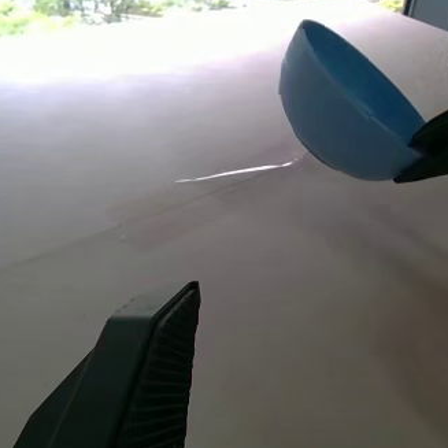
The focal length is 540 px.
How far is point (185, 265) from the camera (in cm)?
33.3
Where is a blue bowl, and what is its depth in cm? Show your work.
Pixel: (350, 114)
Endpoints: (286, 53), (402, 169)
Size in pixels = sqrt((402 - 286)^2 + (169 - 53)^2) = 164 px
Actual size: about 10.3 cm
Distance = focal length * actual size / size in pixels = 540 * 10.3 / 164 = 33.9 cm
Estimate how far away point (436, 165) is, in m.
0.33
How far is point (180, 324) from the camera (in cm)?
8.7
